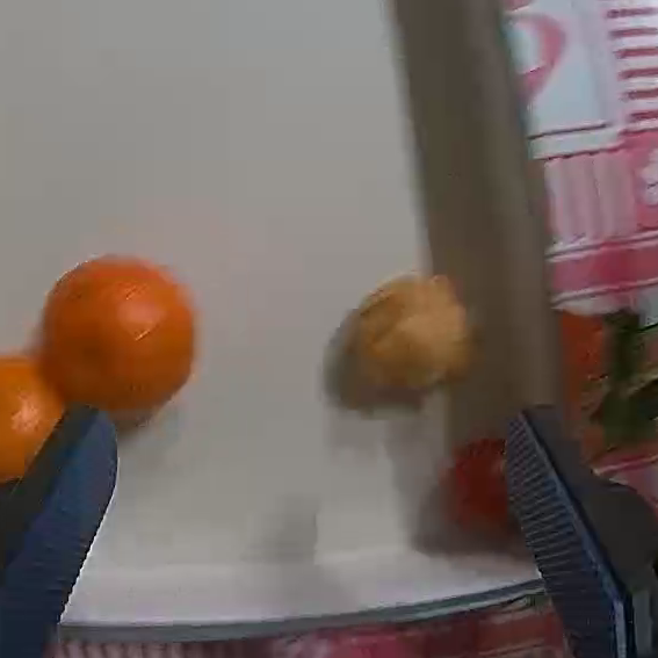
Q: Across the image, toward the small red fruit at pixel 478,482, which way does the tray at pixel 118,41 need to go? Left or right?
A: Right
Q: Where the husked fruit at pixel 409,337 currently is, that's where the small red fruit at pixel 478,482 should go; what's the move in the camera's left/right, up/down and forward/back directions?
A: 19 mm left; 39 mm up; 3 mm back
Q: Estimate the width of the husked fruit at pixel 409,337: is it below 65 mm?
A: Yes
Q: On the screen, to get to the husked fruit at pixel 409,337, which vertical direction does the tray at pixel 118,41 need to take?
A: Down
